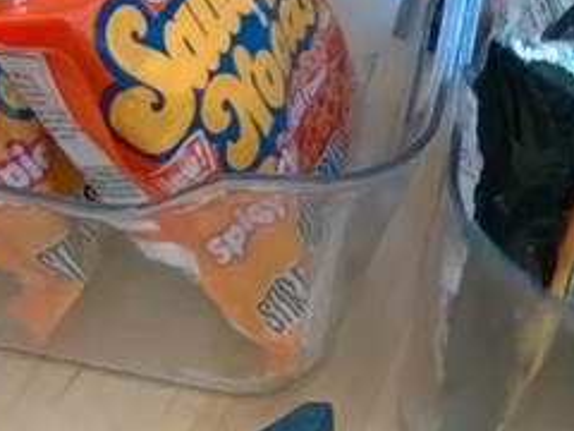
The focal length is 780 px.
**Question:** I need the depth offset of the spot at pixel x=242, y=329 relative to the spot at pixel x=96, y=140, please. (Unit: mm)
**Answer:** The spot at pixel x=242, y=329 is 34 mm farther back.

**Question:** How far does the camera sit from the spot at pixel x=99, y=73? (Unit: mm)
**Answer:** Maybe 177 mm.

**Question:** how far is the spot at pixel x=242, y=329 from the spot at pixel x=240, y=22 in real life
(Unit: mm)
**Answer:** Straight line: 81 mm.

